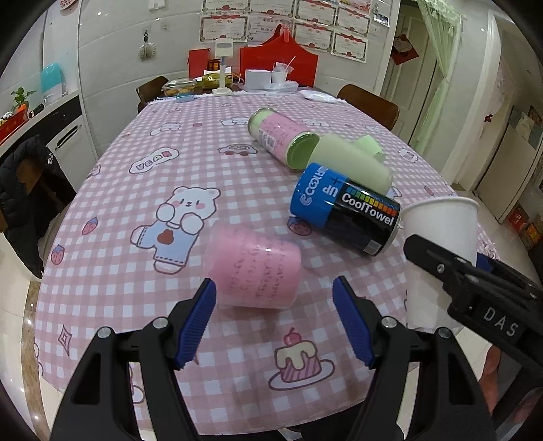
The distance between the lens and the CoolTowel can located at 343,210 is 0.192 m.
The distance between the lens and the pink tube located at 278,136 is 0.291 m.
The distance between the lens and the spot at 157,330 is 0.066 m.
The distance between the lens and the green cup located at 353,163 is 0.231 m.
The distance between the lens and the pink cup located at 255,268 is 0.136 m.
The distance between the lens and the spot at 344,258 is 0.216 m.
